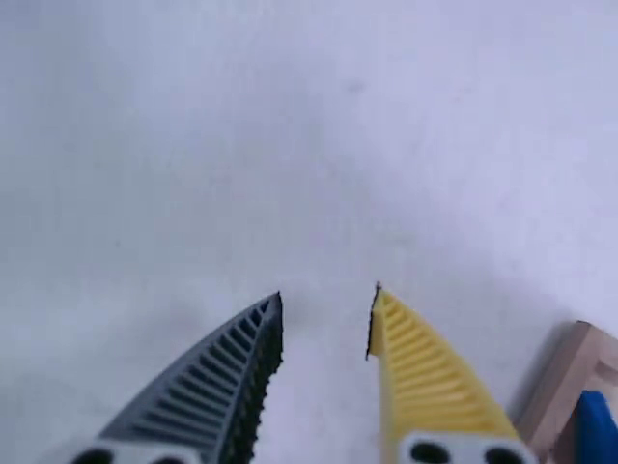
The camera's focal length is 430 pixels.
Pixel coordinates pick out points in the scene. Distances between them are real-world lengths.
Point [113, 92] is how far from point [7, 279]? roughly 7.1 cm
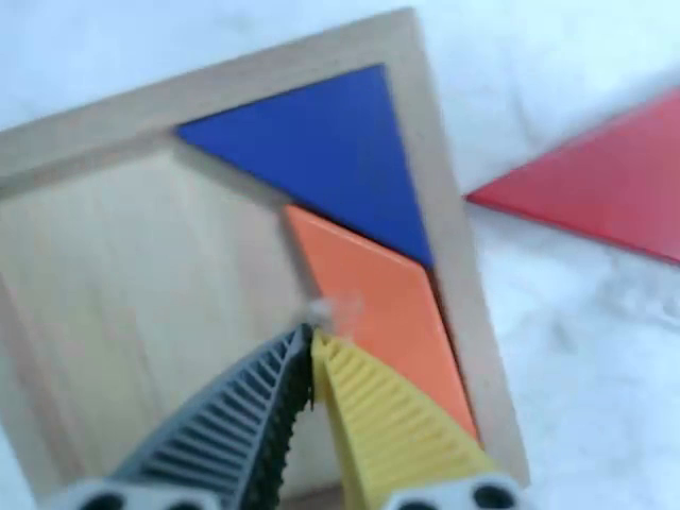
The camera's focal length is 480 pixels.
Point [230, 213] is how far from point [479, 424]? roughly 8.1 cm
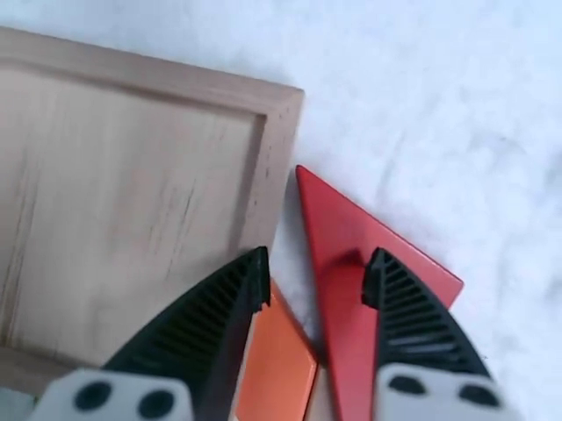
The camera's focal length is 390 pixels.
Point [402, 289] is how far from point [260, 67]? roughly 8.8 cm
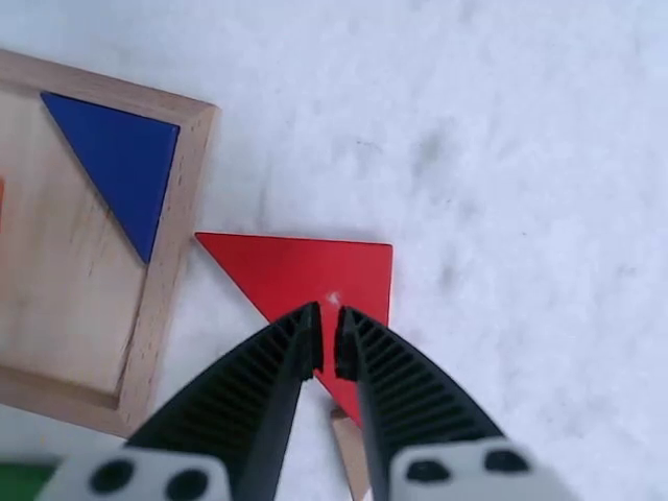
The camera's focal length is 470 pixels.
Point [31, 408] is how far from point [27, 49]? roughly 12.5 cm
